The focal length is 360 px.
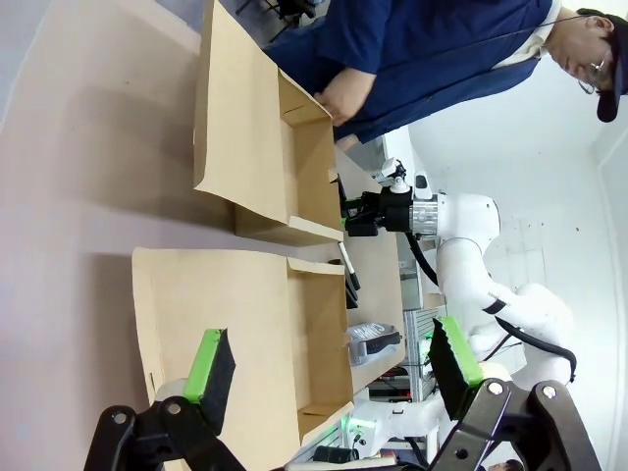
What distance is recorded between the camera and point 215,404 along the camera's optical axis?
0.349 ft

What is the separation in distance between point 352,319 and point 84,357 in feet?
2.02

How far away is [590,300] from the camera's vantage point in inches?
105.46

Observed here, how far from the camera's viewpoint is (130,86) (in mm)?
344

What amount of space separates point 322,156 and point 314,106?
0.09 meters

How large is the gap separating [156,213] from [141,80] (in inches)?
6.38

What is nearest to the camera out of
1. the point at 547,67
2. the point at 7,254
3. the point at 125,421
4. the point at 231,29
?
the point at 125,421

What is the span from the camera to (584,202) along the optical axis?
2834 millimetres

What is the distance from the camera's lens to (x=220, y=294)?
33.3 cm

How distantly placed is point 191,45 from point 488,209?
23.57 inches

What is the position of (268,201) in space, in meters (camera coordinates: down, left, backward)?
(-0.044, 0.052, -0.401)

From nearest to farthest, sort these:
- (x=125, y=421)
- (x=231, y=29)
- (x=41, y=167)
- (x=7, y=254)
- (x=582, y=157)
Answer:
1. (x=125, y=421)
2. (x=7, y=254)
3. (x=41, y=167)
4. (x=231, y=29)
5. (x=582, y=157)

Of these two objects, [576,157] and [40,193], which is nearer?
[40,193]

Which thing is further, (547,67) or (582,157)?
(582,157)

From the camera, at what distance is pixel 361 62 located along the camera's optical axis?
23.69 inches

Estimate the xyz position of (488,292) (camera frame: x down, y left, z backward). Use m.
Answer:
(0.100, -0.335, -0.624)

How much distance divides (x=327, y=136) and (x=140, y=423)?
0.60 metres

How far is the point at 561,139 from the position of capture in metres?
2.73

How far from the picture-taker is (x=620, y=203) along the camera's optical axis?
8.050 ft

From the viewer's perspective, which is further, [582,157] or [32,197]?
[582,157]

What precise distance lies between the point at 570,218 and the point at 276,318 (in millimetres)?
3623

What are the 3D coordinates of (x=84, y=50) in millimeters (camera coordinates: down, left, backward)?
(-204, 245, -286)

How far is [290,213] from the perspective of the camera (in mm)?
624
